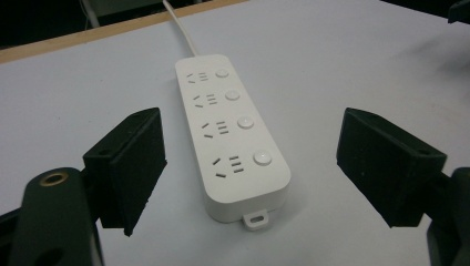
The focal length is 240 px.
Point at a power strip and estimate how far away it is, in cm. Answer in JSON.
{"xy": [244, 169], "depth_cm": 18.8}
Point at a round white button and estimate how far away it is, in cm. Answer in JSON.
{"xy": [262, 156], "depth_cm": 19.4}
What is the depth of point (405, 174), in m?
0.07
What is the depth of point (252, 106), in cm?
23.9
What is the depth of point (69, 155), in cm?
23.5
